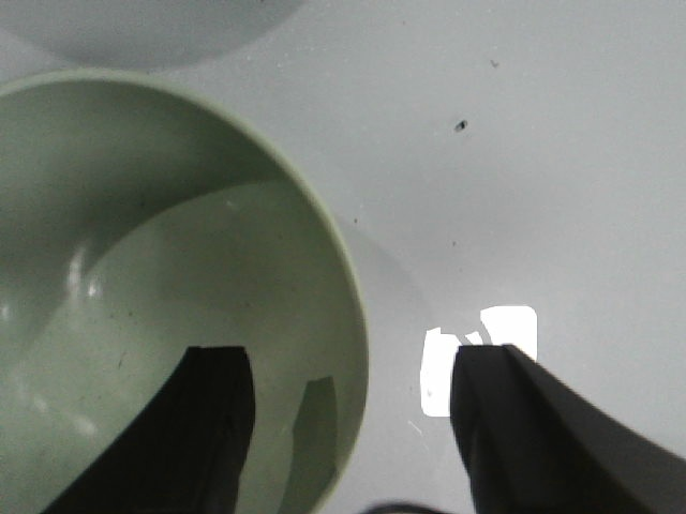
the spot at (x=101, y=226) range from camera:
185 mm
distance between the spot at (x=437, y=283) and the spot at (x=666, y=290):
77 mm
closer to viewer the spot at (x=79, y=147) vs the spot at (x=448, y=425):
the spot at (x=79, y=147)
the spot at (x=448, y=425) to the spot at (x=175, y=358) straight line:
103 mm
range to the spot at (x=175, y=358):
195 mm
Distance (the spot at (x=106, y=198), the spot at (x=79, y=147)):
23 mm
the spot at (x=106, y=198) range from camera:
177 mm
